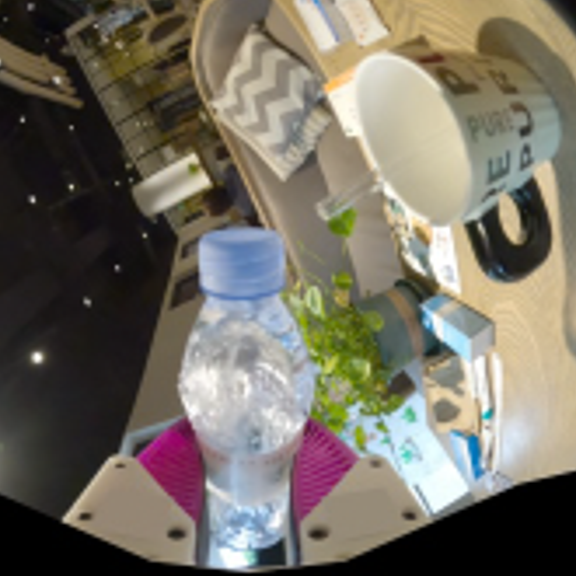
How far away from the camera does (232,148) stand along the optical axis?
1.301 meters

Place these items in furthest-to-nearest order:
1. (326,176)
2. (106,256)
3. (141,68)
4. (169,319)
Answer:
(141,68), (106,256), (169,319), (326,176)

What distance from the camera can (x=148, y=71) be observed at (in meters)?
4.399

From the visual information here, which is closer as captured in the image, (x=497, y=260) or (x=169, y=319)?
(x=497, y=260)

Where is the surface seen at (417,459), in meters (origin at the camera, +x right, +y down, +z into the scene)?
(0.621, 0.769, 1.144)

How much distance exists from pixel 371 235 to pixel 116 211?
196.42 inches

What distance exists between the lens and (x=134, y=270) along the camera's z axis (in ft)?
15.128

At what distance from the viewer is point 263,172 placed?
1.289m

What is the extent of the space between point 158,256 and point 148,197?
4.023 feet

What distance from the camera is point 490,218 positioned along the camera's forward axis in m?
0.124

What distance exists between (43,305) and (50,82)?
3.933 metres

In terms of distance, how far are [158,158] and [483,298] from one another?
249.25 inches

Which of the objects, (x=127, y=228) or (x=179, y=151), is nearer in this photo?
(x=127, y=228)

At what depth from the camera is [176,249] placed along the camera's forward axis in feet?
18.791

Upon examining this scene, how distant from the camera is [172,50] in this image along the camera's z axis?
13.905 feet

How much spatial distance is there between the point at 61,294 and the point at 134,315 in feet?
4.167

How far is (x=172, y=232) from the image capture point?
590.2 centimetres

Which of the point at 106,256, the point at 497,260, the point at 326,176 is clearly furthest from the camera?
the point at 106,256

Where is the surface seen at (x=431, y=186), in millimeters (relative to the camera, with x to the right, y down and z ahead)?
(72, -49, 132)

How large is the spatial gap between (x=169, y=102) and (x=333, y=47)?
19.996 ft

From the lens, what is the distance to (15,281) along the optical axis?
6.655 ft

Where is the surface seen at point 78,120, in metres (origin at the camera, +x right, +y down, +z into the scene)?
(-3.814, -3.254, 4.059)

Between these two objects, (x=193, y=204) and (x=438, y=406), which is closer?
(x=438, y=406)
